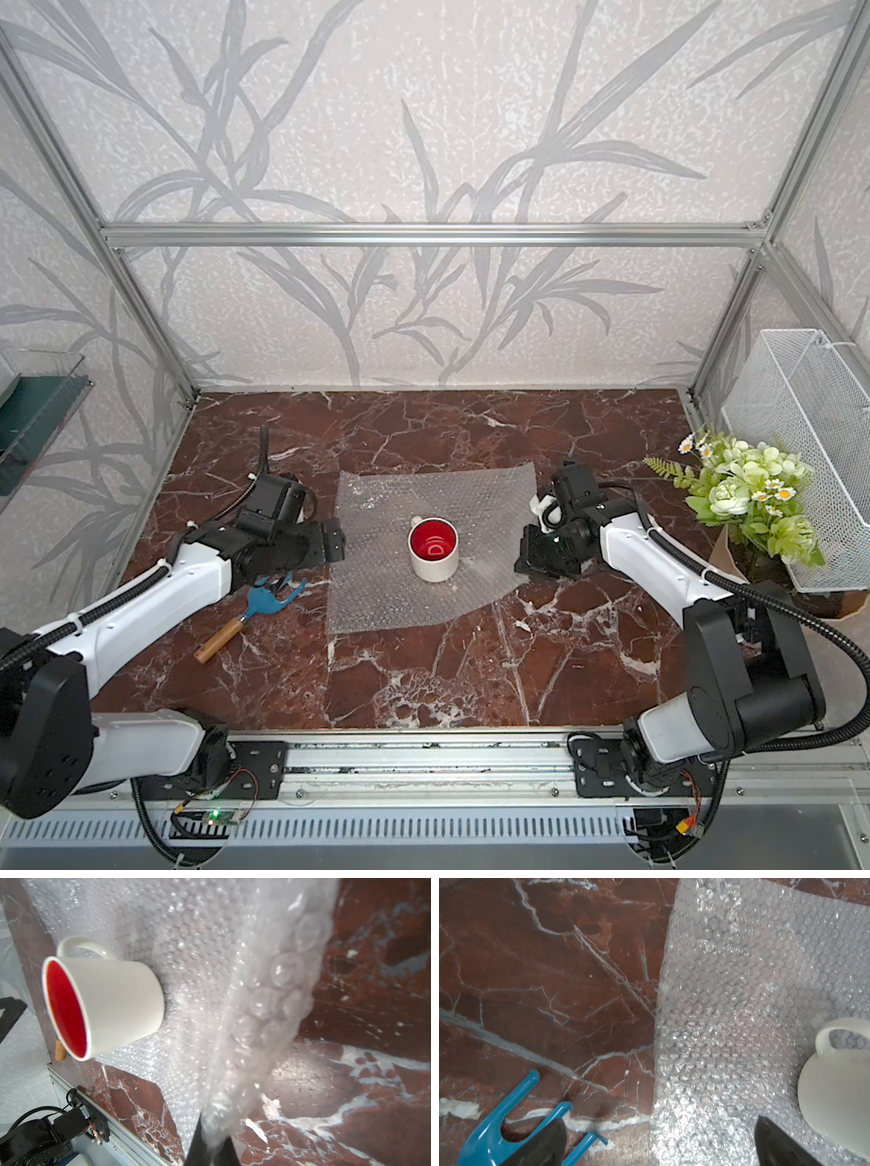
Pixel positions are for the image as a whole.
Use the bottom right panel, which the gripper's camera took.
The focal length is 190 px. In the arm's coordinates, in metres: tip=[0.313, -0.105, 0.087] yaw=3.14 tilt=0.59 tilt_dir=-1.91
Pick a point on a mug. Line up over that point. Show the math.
Mug: pixel (861, 1101)
Going straight down, the gripper lands at: (640, 1087)
Offset right in the picture ≈ 0.157 m
Offset up in the picture ≈ -0.005 m
Picture right, in the arm's axes = (cos(yaw), sin(yaw)) = (cos(3.14), sin(3.14)) = (-1.000, 0.002)
Picture up, in the arm's axes = (-sin(yaw), cos(yaw)) = (-0.002, -1.000)
Move = offset right · picture right + offset up · picture up = 0.157 · (-1.000, 0.002) + (-0.005) · (-0.002, -1.000) = (-0.157, 0.005) m
Goal = tip + move = (0.313, -0.105) + (-0.157, 0.005) = (0.156, -0.100) m
Distance to move = √((-0.157)² + 0.005²) = 0.157 m
Lined up before moving (within 0.02 m)? 0.157 ≥ 0.02, so no
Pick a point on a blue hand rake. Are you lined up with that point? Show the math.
Blue hand rake: pixel (486, 1147)
Going straight down, the gripper lands at: (640, 1087)
Offset right in the picture ≈ -0.111 m
Offset up in the picture ≈ -0.032 m
Picture right, in the arm's axes = (cos(yaw), sin(yaw)) = (cos(3.14), sin(3.14)) = (-1.000, 0.002)
Picture up, in the arm's axes = (-sin(yaw), cos(yaw)) = (-0.002, -1.000)
Move = offset right · picture right + offset up · picture up = -0.111 · (-1.000, 0.002) + (-0.032) · (-0.002, -1.000) = (0.111, 0.032) m
Goal = tip + move = (0.313, -0.105) + (0.111, 0.032) = (0.424, -0.073) m
Distance to move = √(0.111² + 0.032²) = 0.116 m
Lined up (within 0.02 m)? 0.116 ≥ 0.02, so no
